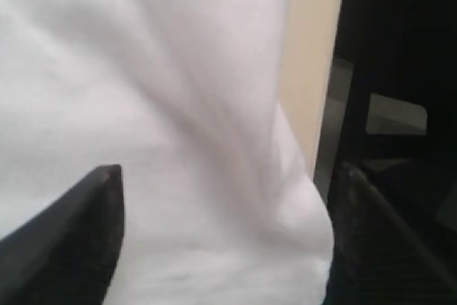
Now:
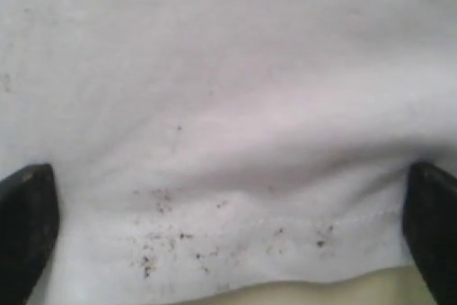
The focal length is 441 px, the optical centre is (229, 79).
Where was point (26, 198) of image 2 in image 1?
on the gripper
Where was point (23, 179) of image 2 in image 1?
on the gripper
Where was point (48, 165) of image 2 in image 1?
on the gripper
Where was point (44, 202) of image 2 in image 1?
on the gripper
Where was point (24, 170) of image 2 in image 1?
on the gripper
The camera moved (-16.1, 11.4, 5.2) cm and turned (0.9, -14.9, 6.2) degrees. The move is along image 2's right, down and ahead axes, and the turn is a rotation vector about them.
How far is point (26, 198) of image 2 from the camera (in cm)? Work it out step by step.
In image 1: it moves with the camera, so can't triangulate
Estimated depth ~ 10.2 cm
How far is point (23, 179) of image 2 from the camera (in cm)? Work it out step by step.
In image 1: it moves with the camera, so can't triangulate
Estimated depth ~ 10.4 cm
